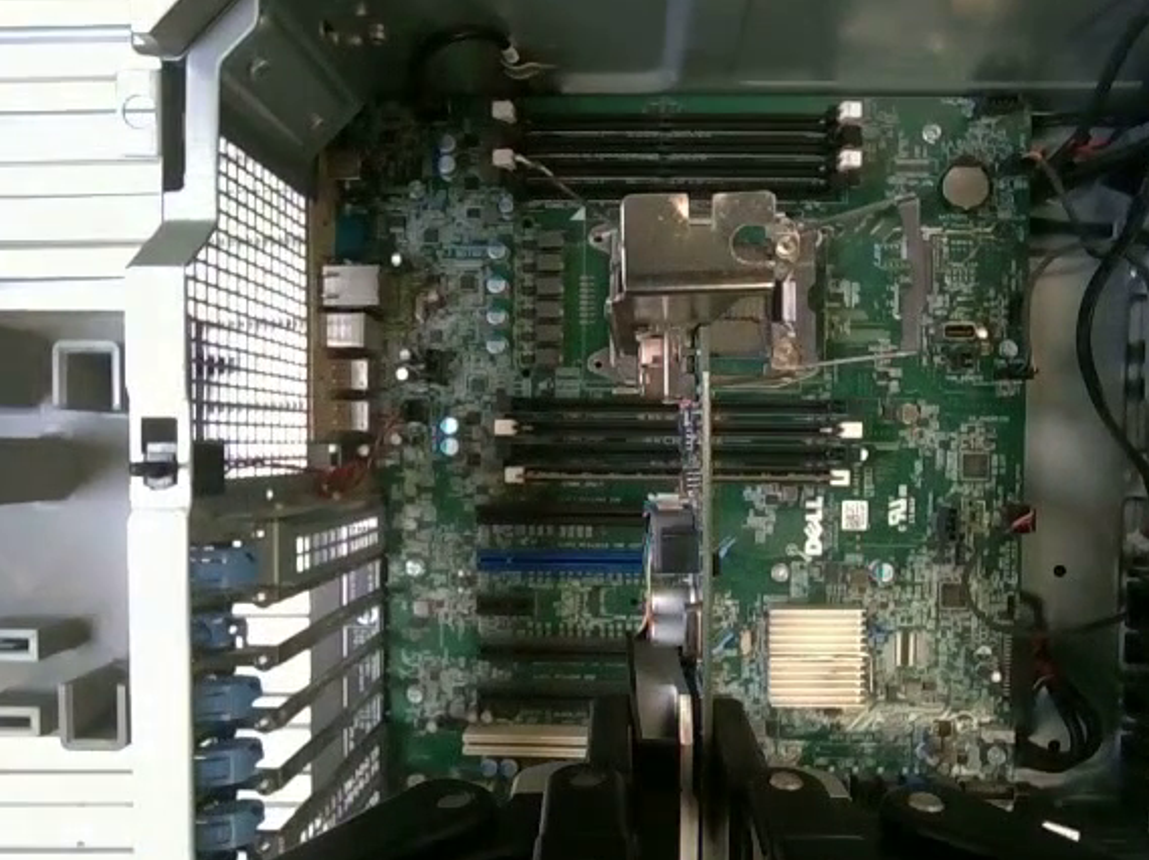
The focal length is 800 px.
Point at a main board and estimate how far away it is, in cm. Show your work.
Pixel: (517, 584)
Edges: (384, 445), (1022, 439)
Size in the image = √((1022 − 384)² + (445 − 439)²) = 638 px
Physical size ≈ 28.2 cm
Depth = focal length × physical size ÷ size in the image = 800 × 28.2 ÷ 638 = 35.4 cm
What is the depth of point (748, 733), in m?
0.128
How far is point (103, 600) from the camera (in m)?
0.382
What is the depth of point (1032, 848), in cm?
9.0
